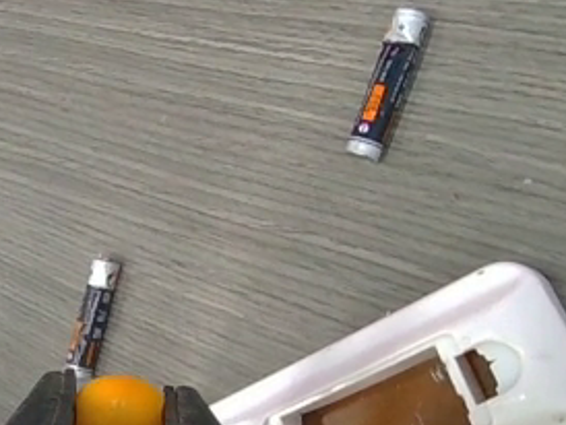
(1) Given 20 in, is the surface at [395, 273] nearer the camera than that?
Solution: Yes
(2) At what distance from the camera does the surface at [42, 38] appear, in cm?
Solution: 31.5 cm
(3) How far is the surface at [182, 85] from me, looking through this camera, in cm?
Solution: 27.9 cm
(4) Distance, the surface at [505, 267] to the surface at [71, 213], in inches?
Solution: 6.2 in
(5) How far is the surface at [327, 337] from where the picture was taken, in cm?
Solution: 23.7 cm
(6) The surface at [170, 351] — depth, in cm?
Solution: 25.9 cm
